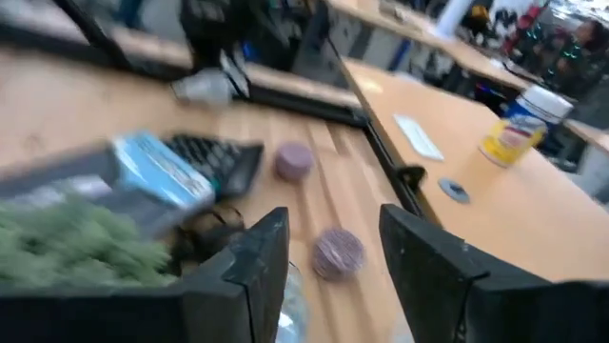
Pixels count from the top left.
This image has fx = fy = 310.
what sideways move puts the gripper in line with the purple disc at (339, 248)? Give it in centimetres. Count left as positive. -3.2
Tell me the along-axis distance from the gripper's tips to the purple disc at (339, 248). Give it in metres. 0.217
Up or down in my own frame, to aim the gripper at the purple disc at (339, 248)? down
